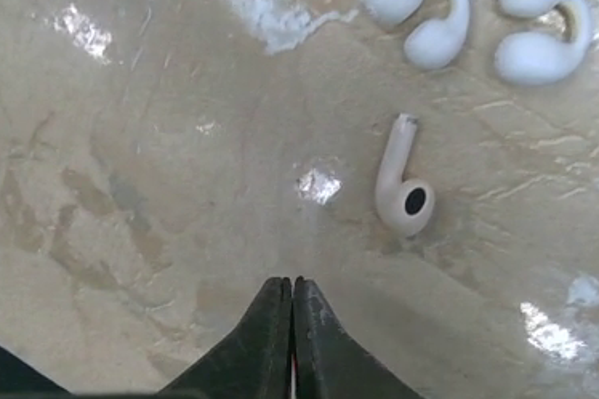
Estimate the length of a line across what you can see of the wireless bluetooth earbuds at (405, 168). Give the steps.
Real size ~ 3.4 cm
Edges: (405, 114), (405, 237)
Apparent size = 237 - 114 = 123 px
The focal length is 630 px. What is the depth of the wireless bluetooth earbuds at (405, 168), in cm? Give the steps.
Distance from the camera = focal length * real size / apparent size = 630 * 3.4 / 123 = 17.4 cm
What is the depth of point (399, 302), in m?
0.181
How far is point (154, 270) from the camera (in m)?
0.195
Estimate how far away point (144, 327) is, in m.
0.201
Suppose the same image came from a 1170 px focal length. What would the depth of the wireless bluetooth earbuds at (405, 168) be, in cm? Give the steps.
Distance from the camera = focal length * real size / apparent size = 1170 * 3.4 / 123 = 32.3 cm
